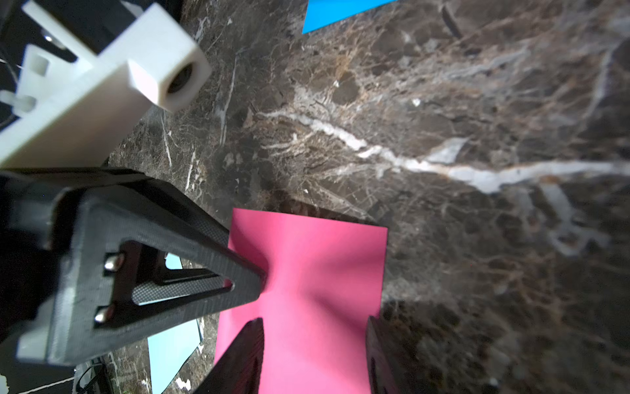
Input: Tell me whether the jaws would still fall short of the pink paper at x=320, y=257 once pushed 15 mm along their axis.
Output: Yes
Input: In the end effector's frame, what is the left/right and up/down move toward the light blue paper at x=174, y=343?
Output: 138 mm to the left, 127 mm down
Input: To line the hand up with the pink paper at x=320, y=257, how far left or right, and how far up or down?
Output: 4 mm to the right, 13 mm up
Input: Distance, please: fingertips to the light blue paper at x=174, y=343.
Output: 202 mm
